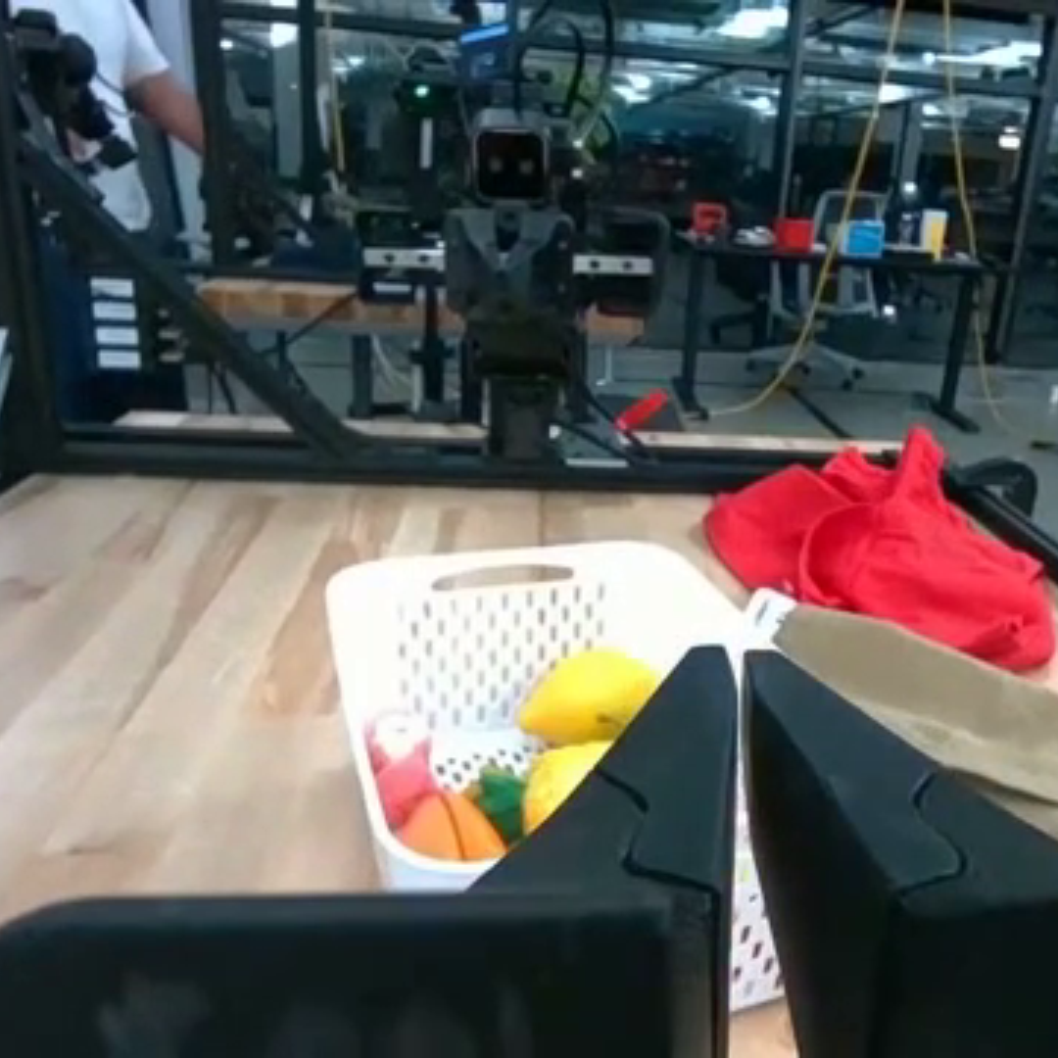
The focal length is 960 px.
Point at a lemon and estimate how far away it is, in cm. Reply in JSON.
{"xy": [592, 692], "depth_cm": 39.9}
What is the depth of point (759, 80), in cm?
413.1
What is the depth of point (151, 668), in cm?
46.2
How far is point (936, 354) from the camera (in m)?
4.870
